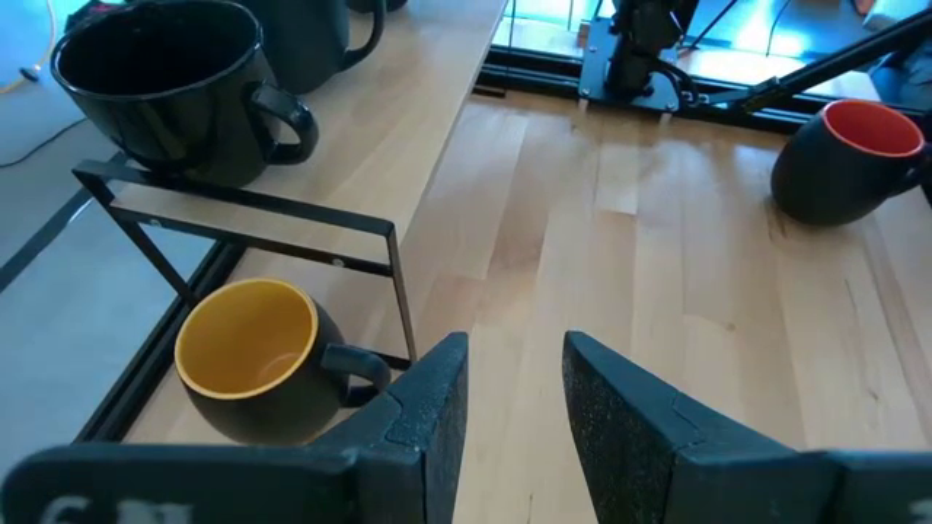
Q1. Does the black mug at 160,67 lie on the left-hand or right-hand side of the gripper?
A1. Left, I think.

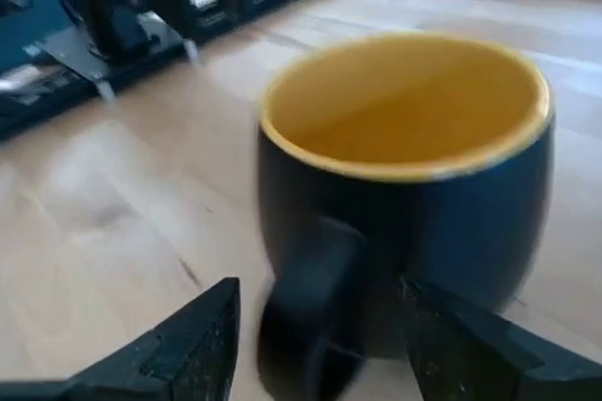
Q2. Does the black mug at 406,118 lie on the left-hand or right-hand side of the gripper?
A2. Right, I think.

